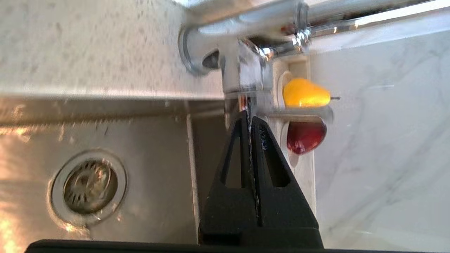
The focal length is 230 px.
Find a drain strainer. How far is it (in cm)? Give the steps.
Position in the image: (89, 183)
Endpoints: (60, 169), (116, 207)
Size in pixels = sqrt((116 - 60)^2 + (207 - 169)^2) = 68 px
True size ≈ 11.1 cm
Distance = focal length * true size / size in pixels = 230 * 11.1 / 68 = 37.5 cm
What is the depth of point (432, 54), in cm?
44.4
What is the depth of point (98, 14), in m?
0.159
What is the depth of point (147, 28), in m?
0.198
